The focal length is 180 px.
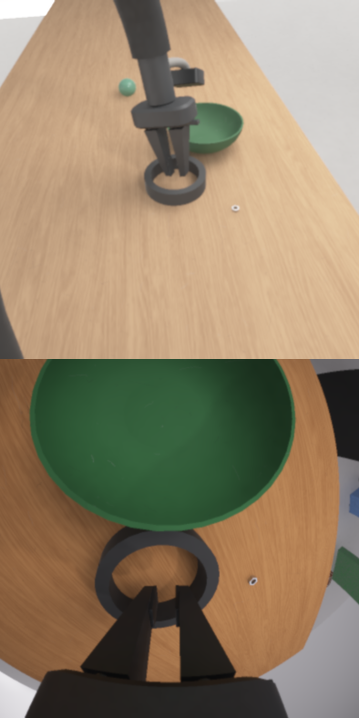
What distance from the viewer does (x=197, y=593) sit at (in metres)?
0.15

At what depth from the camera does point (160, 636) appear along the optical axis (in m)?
0.19

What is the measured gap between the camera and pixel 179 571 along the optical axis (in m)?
0.15

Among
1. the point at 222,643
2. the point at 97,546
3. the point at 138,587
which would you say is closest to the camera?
the point at 97,546

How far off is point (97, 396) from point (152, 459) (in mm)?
57

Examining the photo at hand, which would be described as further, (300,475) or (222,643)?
(222,643)

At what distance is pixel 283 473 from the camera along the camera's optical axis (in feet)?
0.44

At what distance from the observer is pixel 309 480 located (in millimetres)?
144

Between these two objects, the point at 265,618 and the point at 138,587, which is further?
the point at 265,618

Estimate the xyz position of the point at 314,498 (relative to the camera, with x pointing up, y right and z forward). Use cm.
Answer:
(4.9, 15.1, 15.6)

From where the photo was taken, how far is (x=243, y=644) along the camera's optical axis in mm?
258

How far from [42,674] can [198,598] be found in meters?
0.36

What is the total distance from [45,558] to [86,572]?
39 millimetres

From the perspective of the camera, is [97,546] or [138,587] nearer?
[97,546]

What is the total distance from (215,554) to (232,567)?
0.03m

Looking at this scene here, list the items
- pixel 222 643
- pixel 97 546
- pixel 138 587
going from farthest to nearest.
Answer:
pixel 222 643 > pixel 138 587 > pixel 97 546

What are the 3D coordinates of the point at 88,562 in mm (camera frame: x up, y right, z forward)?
(-18, -74, 130)

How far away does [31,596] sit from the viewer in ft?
0.42

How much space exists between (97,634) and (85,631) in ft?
0.05

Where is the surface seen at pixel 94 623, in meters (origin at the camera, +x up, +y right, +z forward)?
(-0.090, -0.093, 0.159)

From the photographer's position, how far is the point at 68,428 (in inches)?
2.75

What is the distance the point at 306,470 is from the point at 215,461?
0.363 ft

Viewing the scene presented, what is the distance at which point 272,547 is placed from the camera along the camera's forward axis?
16.9 centimetres
